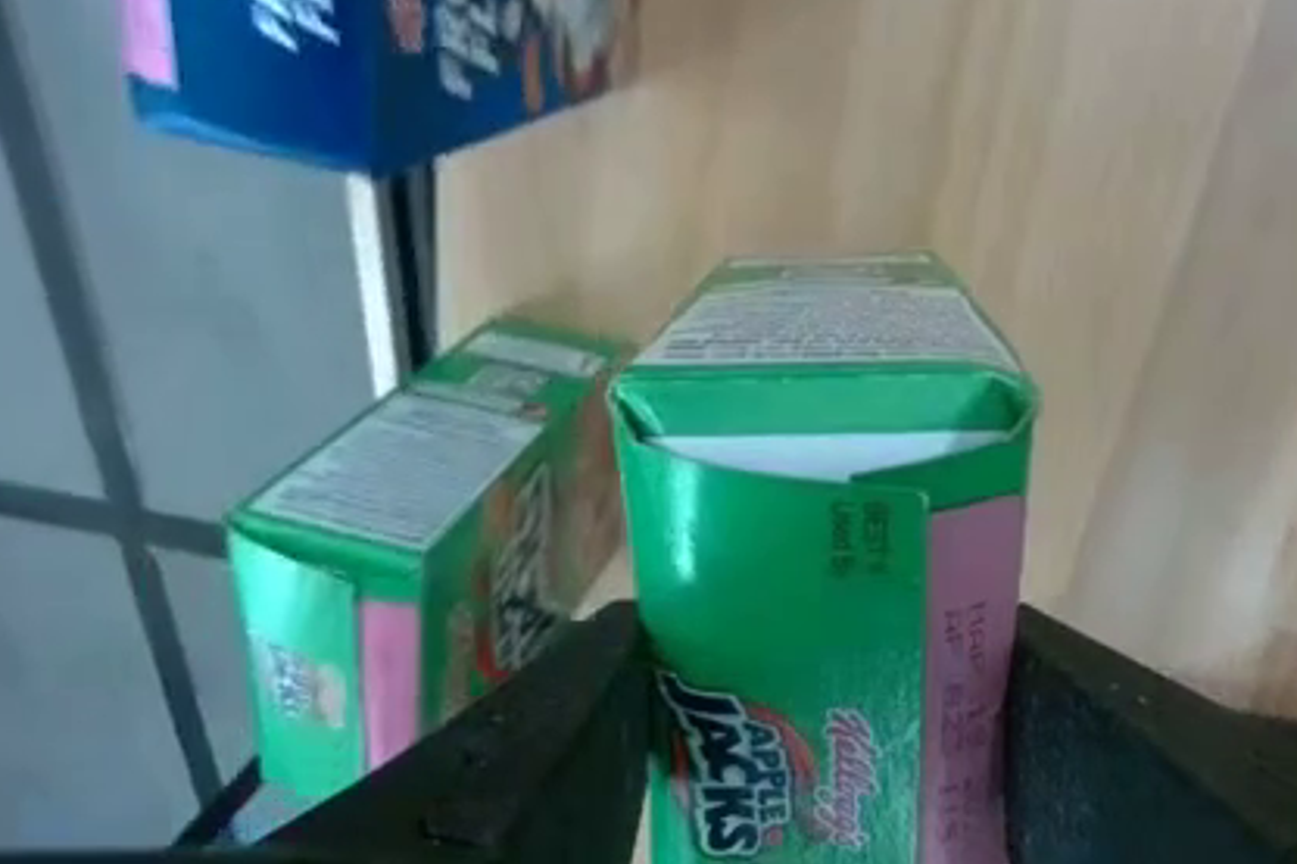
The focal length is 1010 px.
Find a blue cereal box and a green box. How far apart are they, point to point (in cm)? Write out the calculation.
Blue cereal box: at (356, 26), depth: about 14.1 cm
Green box: at (827, 397), depth: about 9.0 cm
Offset across the image: about 8.3 cm
Depth offset = 14.1 - 9.0 = 5.1 cm
Total distance = sqrt(offset across the image^2 + depth offset^2) = sqrt(8.3^2 + 5.1^2) = 9.7 cm
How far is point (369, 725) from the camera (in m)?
0.202
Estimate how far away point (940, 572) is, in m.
0.092
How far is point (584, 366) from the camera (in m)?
0.265
